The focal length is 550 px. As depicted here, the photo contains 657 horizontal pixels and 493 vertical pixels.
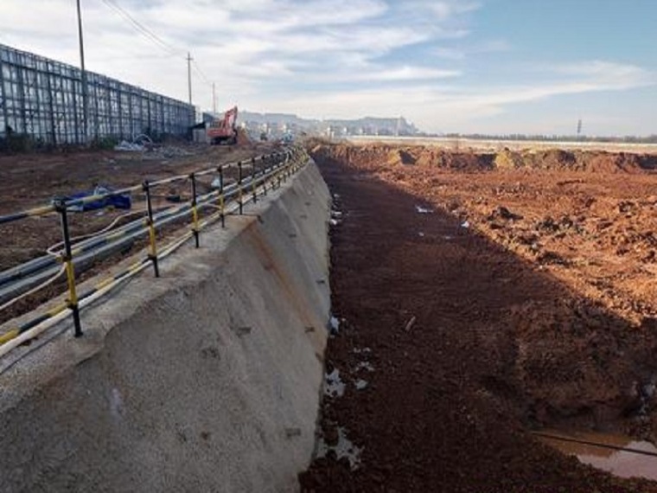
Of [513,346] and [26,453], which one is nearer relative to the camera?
[26,453]

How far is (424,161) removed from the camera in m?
60.9

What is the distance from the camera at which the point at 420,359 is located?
9.98m

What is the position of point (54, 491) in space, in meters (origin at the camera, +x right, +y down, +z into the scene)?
(-1.59, 1.42, 3.22)

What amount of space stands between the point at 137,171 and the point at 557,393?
20096 mm

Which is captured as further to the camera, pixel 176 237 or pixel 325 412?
pixel 176 237

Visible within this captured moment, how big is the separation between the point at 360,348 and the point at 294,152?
2396 cm

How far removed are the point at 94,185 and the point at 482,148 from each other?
6845cm

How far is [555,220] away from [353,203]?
33.0 ft

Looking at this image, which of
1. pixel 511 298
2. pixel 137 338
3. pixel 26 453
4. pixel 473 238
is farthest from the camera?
pixel 473 238

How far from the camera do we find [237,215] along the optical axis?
11.0 metres

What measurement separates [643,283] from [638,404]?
6.44 metres

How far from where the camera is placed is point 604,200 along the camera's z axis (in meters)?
29.3

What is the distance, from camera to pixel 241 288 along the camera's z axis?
24.7 feet

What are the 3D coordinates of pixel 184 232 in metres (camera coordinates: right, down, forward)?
(-2.49, -0.25, 9.59)

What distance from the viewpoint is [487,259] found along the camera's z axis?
17.1 metres

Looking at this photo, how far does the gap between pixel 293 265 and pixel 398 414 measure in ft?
12.7

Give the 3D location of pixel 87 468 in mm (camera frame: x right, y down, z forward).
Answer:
(-1517, 1397, 3496)

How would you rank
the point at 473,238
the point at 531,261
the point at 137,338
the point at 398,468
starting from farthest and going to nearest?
the point at 473,238 > the point at 531,261 > the point at 398,468 > the point at 137,338

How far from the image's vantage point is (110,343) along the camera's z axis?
4.48 m

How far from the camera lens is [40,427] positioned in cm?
341

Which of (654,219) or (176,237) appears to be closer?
(176,237)

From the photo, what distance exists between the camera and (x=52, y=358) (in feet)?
13.3
